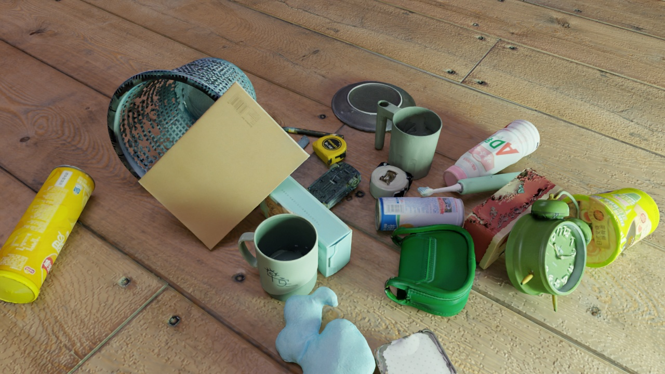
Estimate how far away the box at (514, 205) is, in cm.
73.7
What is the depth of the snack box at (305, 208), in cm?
72.8
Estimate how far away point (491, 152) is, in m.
0.814
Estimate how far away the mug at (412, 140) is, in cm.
84.7
